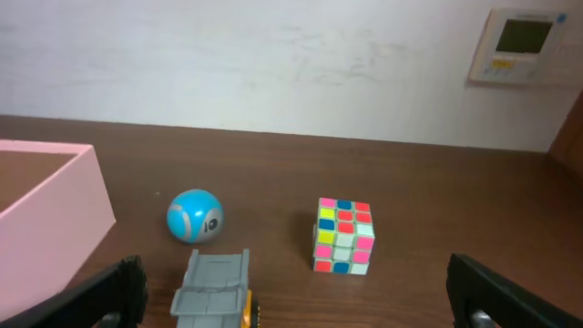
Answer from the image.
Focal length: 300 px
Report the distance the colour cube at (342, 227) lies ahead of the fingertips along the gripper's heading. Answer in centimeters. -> 16.9
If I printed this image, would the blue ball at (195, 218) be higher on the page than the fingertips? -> yep
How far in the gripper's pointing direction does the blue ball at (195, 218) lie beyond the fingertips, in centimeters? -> 18.3
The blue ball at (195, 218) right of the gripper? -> nope
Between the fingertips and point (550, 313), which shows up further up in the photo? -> the fingertips
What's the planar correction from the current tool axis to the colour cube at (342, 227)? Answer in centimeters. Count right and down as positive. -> 5.2, 10.9
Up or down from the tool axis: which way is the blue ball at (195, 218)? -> down
